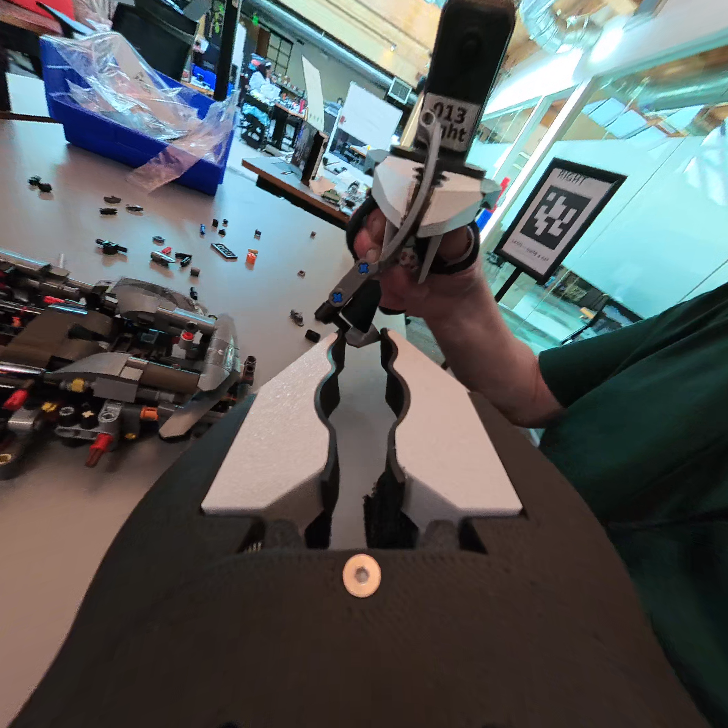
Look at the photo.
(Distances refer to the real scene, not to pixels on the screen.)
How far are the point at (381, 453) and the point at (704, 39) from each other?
It comes to 364.7 centimetres.
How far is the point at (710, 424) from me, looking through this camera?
It's about 23.8 centimetres away.
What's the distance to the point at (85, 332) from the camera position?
Close to 16.5 centimetres.
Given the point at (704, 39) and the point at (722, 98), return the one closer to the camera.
I'd say the point at (704, 39).
